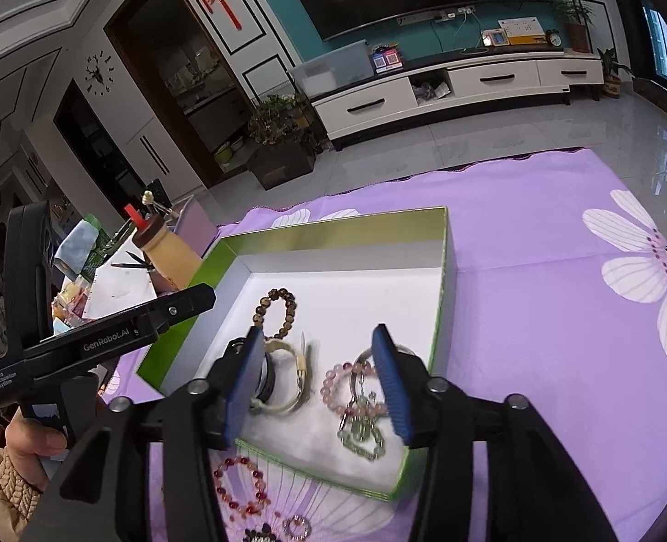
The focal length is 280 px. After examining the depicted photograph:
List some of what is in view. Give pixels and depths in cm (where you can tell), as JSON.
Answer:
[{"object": "small ring", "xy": [297, 528]}, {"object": "red bead bracelet", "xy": [238, 485]}, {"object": "purple cloth", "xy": [529, 330], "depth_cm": 18.4}]

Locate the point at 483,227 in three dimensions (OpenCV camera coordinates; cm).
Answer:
(16.4, -4.6, 27.4)

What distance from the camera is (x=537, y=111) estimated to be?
1.164 metres

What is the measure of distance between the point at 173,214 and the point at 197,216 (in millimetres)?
50

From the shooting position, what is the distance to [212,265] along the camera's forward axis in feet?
1.088

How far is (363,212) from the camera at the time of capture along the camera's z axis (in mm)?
385

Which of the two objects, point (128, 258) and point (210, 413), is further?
point (128, 258)

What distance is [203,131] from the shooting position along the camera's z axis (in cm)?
260.2

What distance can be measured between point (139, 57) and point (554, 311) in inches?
123.61

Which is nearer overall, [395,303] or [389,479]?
[389,479]

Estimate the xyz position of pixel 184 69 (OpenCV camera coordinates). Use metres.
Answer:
(-2.109, -2.896, 2.858)

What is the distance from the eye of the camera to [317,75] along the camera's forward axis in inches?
53.88

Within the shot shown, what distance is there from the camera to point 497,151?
1095 mm

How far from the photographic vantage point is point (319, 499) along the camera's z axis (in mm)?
161

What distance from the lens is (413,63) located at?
1.295 m

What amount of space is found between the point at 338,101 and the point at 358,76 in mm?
204

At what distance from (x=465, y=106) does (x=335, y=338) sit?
1705mm

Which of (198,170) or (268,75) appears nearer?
(268,75)
